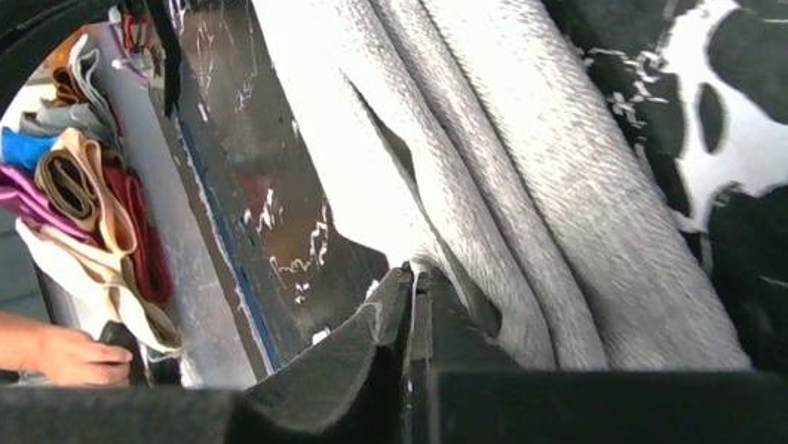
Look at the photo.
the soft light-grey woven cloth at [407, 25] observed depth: 0.136 meters
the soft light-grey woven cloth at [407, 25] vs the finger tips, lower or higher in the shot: higher
